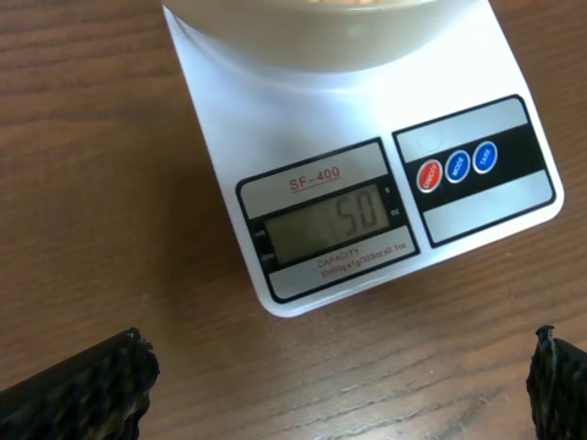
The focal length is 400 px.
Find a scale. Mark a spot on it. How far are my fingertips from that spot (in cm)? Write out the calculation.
Where the fingertips would meet: at (341, 361), depth ≈ 9.5 cm
Scale: at (384, 163), depth ≈ 17.5 cm
Forward = object depth − fingertip depth = 17.5 − 9.5 = 8.0 cm
Right of the fingertips ≈ 1.8 cm
Down from the fingertips ≈ -5.9 cm
Straight-line distance = √(forward² + right² + down²) = √(8.0² + 1.8² + (-5.9)²) = 10.1 cm
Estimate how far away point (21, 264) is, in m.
0.17
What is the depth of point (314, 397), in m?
0.18
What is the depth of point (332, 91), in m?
0.17
